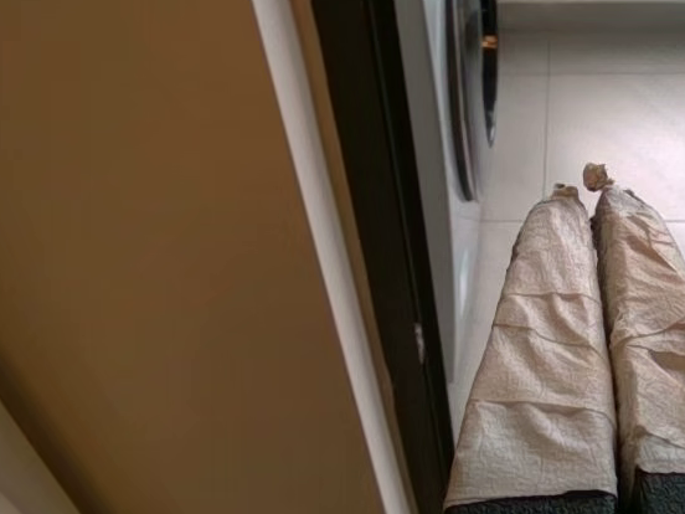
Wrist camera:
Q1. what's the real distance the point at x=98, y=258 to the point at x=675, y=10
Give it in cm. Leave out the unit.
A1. 210.9

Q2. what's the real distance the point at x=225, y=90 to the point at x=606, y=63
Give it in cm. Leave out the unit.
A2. 183.2

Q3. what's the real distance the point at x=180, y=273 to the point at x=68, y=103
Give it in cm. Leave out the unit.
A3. 14.6

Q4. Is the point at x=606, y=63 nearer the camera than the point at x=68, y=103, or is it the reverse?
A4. point at x=68, y=103

